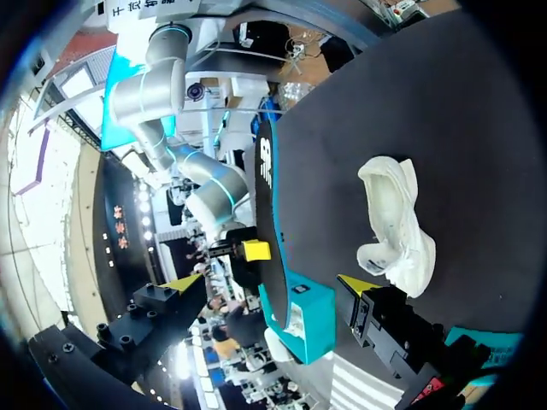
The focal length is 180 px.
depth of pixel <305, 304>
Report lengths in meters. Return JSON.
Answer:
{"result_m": 0.490}
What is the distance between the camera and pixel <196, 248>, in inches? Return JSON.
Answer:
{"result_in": 242.9}
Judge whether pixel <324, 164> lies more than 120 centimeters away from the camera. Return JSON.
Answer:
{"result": false}
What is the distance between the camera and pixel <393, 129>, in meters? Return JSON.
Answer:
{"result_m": 0.287}
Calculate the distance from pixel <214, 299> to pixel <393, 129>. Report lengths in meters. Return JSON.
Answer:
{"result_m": 3.706}
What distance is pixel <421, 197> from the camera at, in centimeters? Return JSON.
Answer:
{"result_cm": 26.3}
